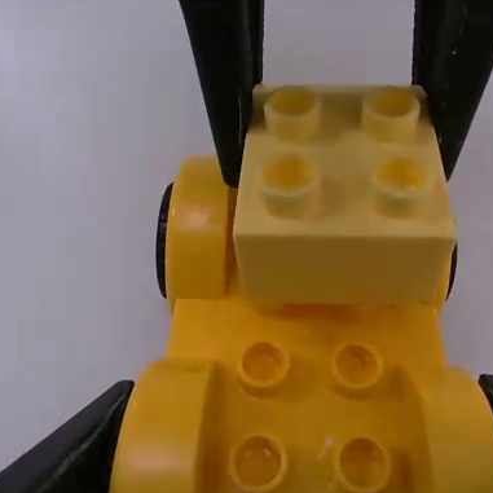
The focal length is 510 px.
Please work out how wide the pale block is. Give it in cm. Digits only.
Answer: 3.3
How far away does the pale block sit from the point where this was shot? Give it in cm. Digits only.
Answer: 7.6
